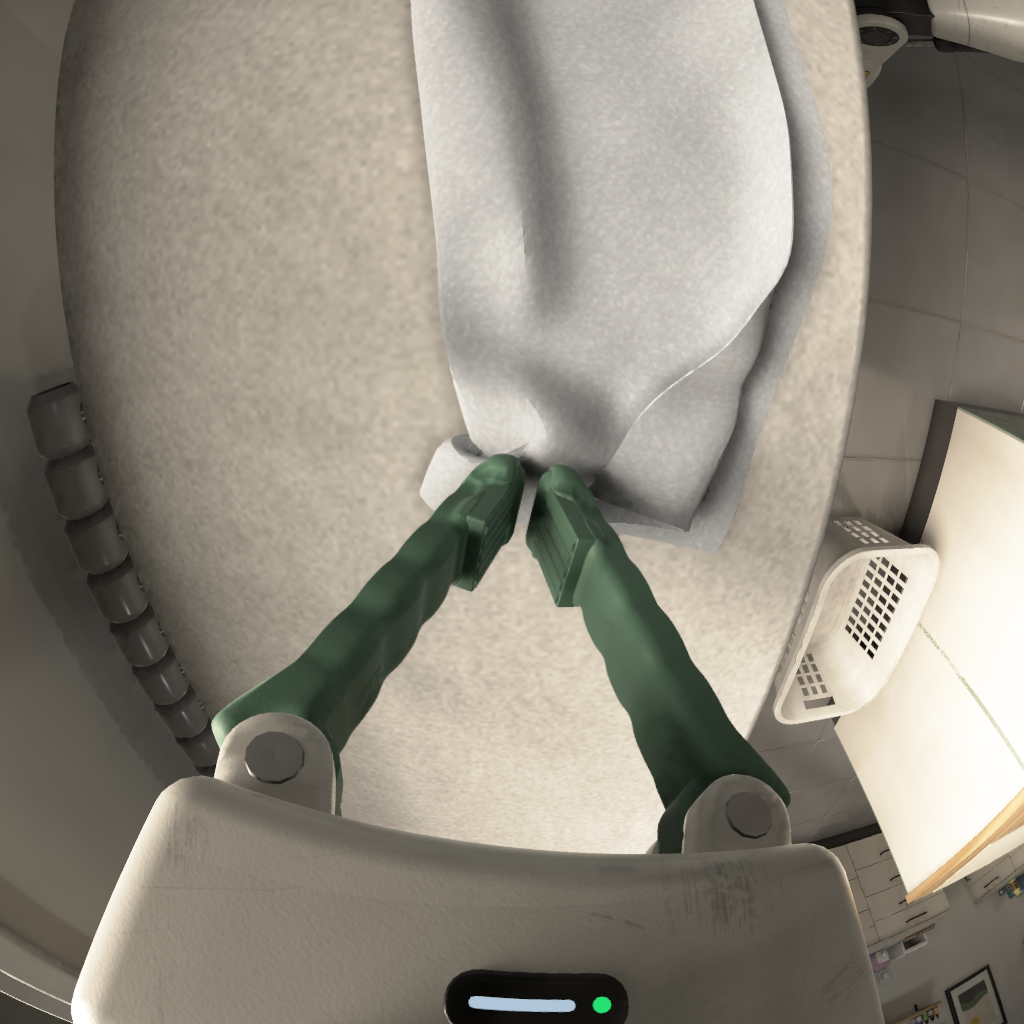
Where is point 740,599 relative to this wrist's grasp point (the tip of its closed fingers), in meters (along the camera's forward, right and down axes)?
(0.051, 0.107, 0.047)

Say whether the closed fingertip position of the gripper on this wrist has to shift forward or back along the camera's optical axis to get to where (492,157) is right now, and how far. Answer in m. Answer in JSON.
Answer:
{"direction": "back", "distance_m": 0.044}

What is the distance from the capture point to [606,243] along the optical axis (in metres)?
0.157

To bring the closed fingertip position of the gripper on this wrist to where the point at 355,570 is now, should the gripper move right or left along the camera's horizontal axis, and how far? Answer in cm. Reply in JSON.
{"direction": "left", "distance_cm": 7.8}

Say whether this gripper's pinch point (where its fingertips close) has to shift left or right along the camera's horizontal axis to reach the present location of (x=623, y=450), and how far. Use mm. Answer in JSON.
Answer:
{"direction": "right", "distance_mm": 35}

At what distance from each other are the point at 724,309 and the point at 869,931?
3.206 metres

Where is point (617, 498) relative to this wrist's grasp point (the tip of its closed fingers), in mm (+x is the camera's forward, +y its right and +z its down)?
(4, 34, -1)

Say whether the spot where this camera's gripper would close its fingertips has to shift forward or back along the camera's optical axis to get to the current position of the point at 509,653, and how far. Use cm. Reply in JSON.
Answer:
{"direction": "forward", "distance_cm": 6.9}

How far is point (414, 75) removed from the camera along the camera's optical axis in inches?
5.09

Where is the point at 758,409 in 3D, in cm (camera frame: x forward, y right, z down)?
(18.3, 9.9, -4.1)

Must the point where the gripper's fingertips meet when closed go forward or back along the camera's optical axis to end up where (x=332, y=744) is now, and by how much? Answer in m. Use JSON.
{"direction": "back", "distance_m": 0.101}

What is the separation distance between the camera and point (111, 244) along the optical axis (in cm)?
15.2

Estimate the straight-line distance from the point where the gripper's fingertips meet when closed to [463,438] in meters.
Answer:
0.032

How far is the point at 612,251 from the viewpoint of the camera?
15.8 cm

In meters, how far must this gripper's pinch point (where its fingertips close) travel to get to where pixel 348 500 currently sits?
0.081

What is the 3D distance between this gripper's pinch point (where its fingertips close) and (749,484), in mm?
100

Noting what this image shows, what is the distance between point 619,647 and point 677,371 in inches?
4.32

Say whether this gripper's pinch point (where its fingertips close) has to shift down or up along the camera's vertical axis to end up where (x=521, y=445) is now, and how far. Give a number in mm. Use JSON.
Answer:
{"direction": "up", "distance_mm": 18}

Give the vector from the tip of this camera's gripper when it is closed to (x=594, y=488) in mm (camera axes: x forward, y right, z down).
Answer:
(5, 25, -4)

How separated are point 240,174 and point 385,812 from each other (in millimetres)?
407
